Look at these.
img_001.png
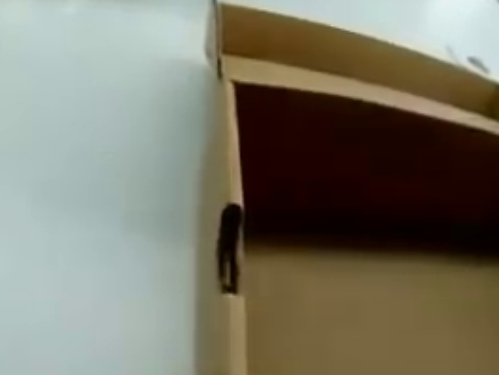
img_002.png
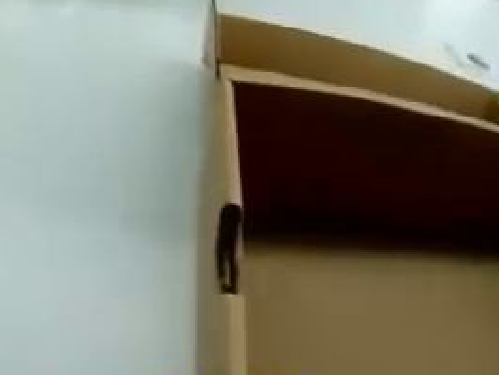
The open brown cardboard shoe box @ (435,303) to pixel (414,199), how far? 5.8 cm
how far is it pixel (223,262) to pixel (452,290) 15.8 cm
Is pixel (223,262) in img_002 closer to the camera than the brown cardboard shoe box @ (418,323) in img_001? Yes
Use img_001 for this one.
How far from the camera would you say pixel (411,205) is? 20.9 cm
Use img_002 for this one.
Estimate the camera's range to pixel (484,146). 17.9 cm
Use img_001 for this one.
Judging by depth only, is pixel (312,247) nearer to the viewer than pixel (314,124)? No
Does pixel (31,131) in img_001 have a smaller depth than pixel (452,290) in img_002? No
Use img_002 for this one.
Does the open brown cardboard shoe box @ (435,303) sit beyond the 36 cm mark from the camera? No
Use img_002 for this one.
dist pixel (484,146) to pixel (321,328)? 12.2 cm
